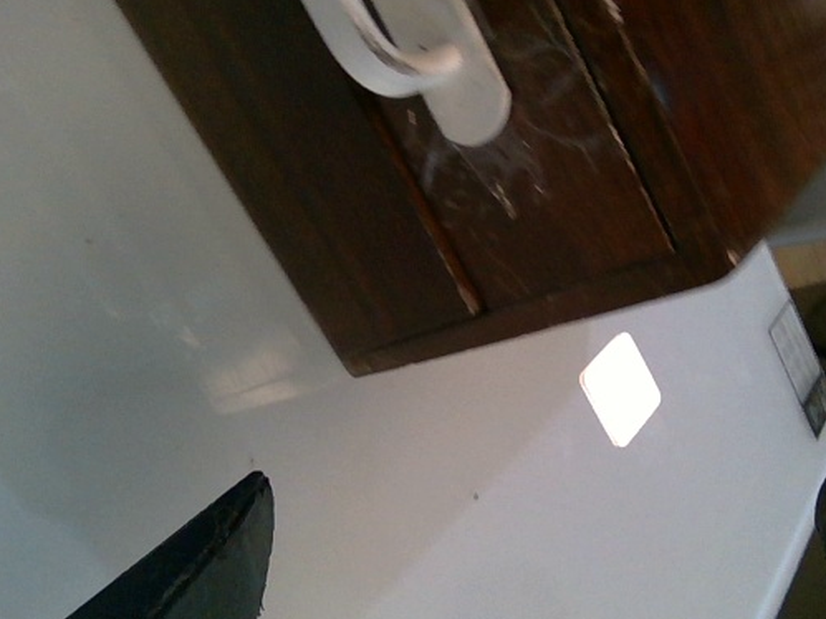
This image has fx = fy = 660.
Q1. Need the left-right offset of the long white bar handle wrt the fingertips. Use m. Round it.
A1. 0.02 left

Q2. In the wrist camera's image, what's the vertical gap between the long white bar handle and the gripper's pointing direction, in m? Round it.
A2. 0.05 up

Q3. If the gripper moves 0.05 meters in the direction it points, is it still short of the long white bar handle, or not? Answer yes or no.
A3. yes

